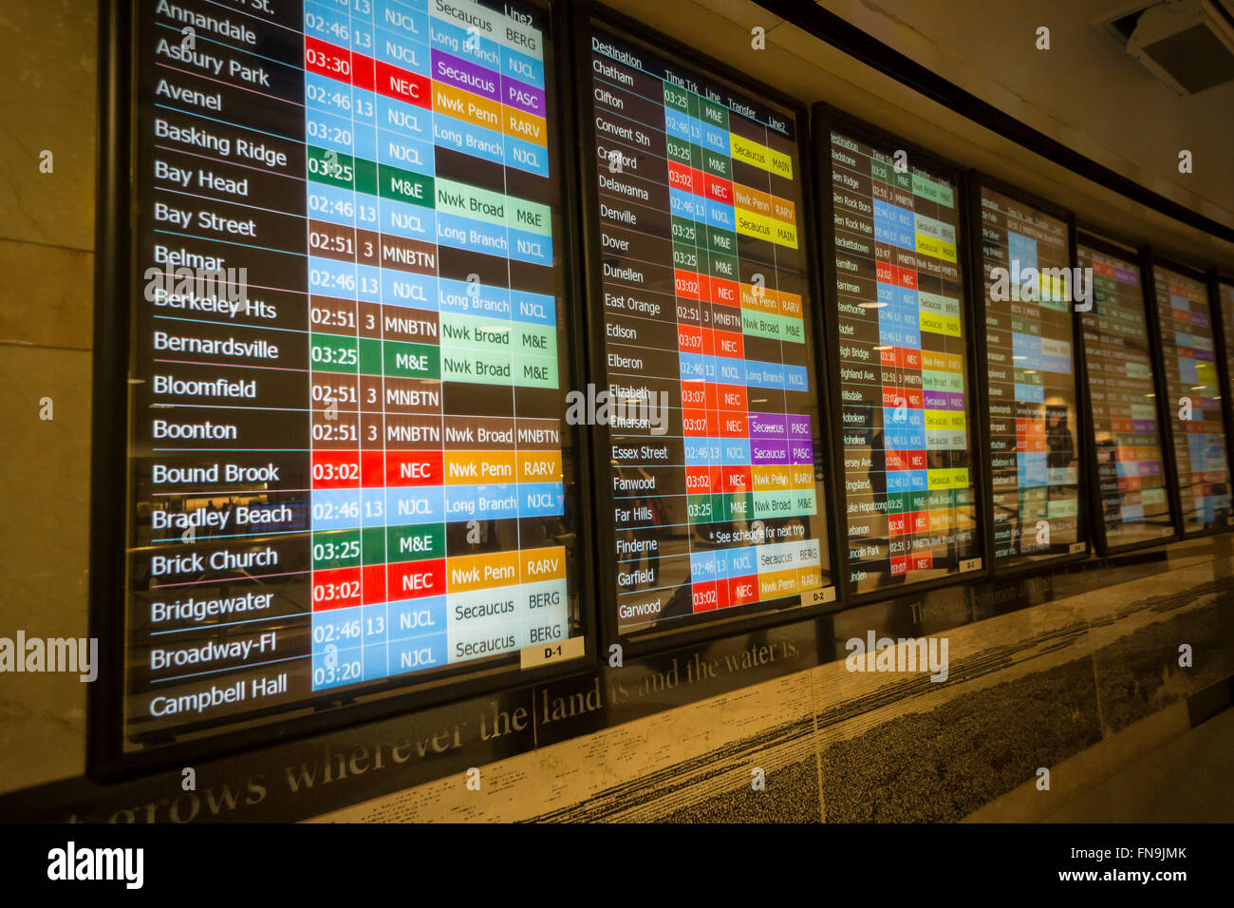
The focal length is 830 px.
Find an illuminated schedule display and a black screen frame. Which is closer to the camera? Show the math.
Illuminated schedule display: pixel (702, 345), depth ≈ 156.0 cm
Black screen frame: pixel (831, 331), depth ≈ 176.2 cm
Compare the depths: 156.0 < 176.2
Answer: illuminated schedule display
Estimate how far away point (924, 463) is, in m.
1.97
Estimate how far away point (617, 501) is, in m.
1.41
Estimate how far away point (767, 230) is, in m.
1.71
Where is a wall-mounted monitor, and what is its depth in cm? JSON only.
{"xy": [896, 357], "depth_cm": 193.1}
